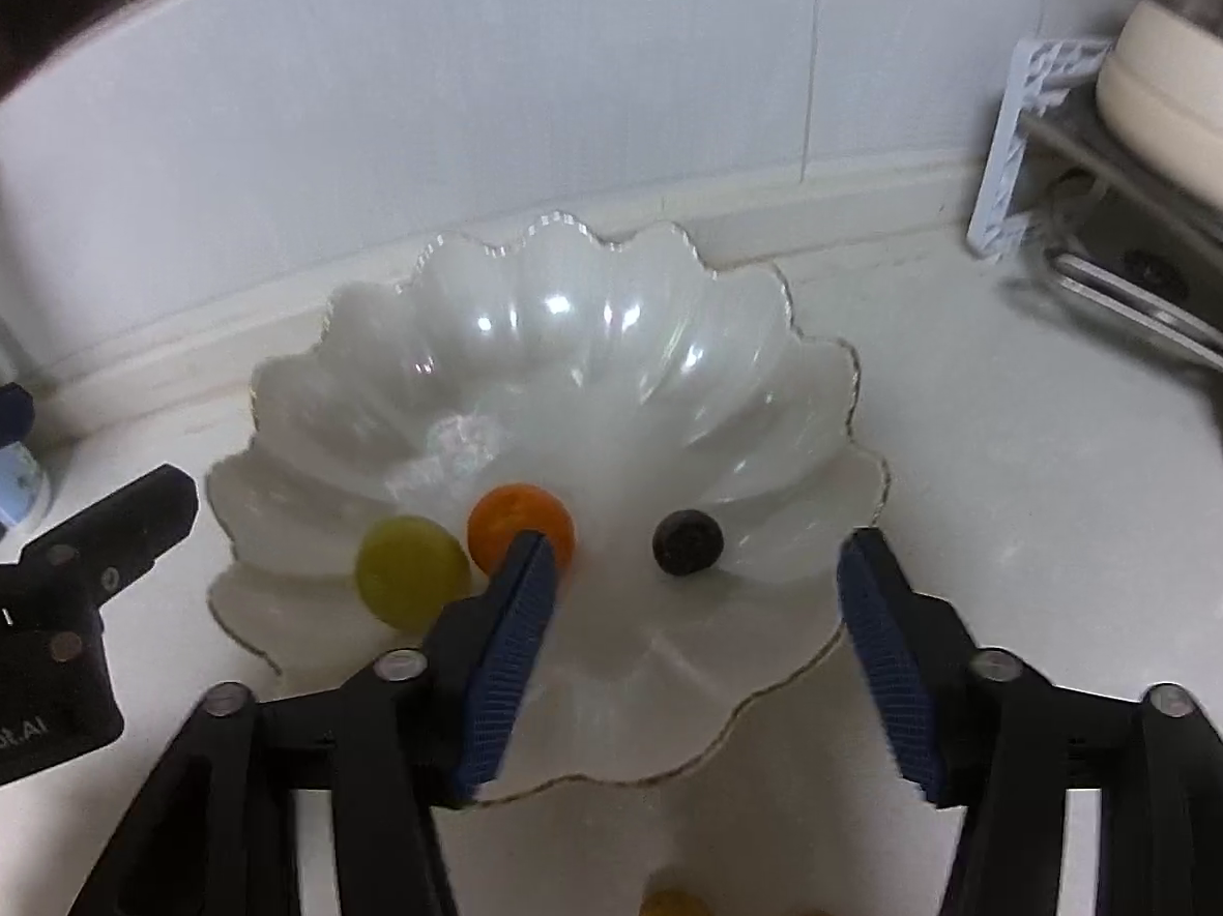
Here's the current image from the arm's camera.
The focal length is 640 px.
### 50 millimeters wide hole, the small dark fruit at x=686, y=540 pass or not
yep

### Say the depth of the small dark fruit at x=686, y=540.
249 millimeters

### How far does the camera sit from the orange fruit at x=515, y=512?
242 millimeters

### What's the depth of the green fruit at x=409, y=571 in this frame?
219 millimeters

